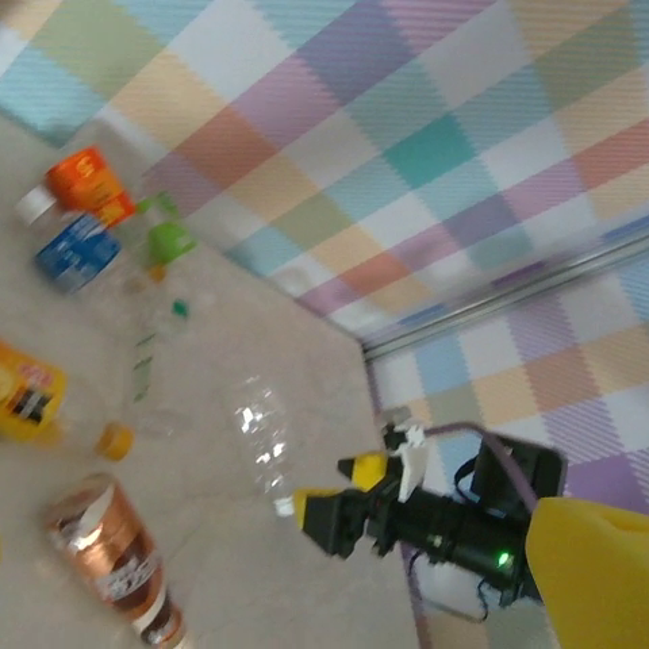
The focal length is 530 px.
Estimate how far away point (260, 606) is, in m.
0.55
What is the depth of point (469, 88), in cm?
56.5
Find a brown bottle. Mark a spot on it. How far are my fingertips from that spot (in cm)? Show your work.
Where the fingertips would meet: pixel (261, 527), depth ≈ 9.3 cm
Brown bottle: pixel (95, 526), depth ≈ 37.1 cm
Ahead = object depth - fingertip depth = 37.1 - 9.3 = 27.8 cm
Right of the fingertips ≈ -11.5 cm
Down from the fingertips ≈ 10.6 cm
Total distance = √(ahead² + right² + down²) = √(27.8² + (-11.5)² + 10.6²) = 31.9 cm
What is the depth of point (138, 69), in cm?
51.2
